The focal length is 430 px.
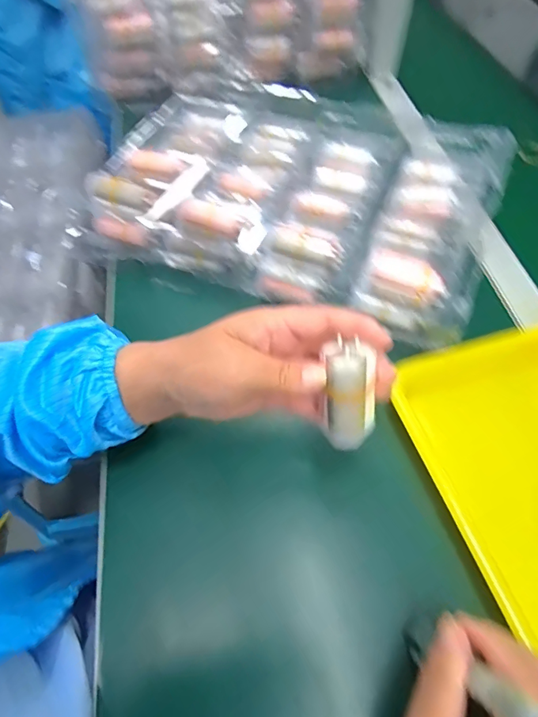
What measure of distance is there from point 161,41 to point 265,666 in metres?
0.781

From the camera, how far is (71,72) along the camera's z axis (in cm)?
108.3

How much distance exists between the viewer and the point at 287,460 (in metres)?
0.411

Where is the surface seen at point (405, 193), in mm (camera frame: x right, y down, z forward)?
(154, -186, 482)

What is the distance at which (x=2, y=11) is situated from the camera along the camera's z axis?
104.3 centimetres

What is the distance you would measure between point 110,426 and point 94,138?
0.510 metres

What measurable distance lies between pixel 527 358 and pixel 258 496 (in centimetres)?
27.4

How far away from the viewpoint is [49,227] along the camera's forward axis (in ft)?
1.712

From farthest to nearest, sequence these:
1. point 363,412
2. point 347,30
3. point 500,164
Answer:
point 347,30
point 500,164
point 363,412

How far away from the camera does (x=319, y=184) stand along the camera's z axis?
0.503 metres

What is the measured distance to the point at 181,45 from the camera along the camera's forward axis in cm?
62.9

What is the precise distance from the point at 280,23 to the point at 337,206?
35.3 cm

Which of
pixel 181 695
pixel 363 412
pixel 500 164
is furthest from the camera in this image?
pixel 500 164

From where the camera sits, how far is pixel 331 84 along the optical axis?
68.4cm

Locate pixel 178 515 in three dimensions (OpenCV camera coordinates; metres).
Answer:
(-0.082, 0.143, 0.390)

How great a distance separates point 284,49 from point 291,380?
1.982 feet

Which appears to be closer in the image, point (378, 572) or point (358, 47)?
point (378, 572)

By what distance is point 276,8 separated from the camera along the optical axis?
0.599m

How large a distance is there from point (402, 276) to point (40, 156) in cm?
54.3

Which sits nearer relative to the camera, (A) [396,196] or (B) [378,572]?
(B) [378,572]

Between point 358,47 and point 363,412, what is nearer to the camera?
point 363,412

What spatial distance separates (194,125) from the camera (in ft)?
1.876

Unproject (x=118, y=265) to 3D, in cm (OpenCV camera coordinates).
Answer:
(-16.4, -10.1, 46.6)
